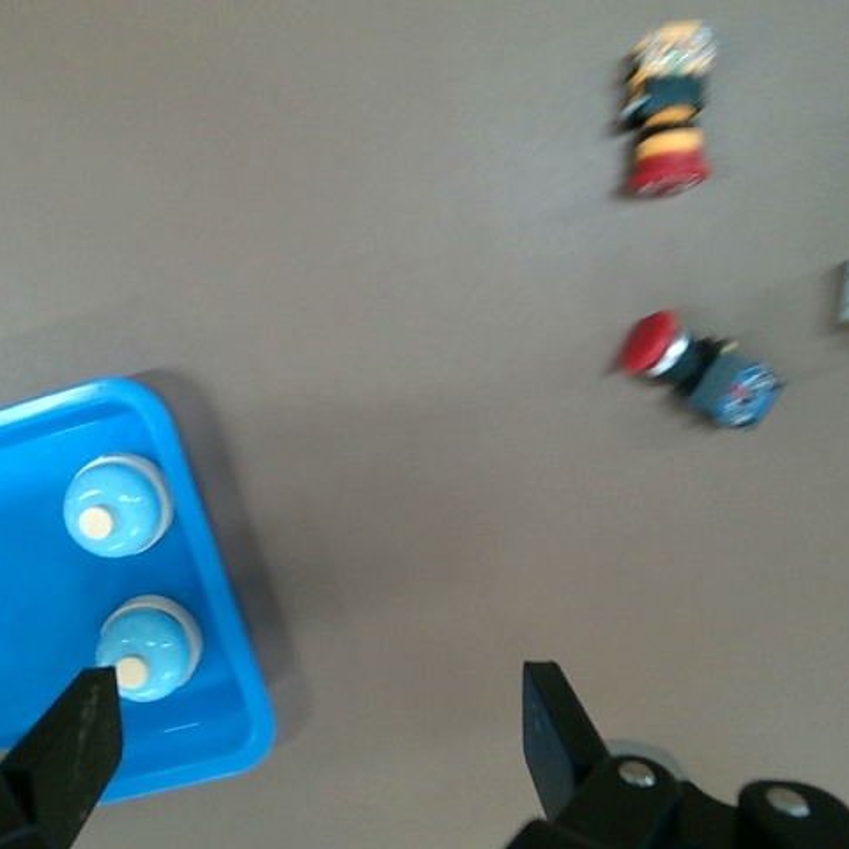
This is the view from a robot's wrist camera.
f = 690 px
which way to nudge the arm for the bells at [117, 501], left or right Left.
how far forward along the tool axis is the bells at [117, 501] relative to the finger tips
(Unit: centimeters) 23.5cm.
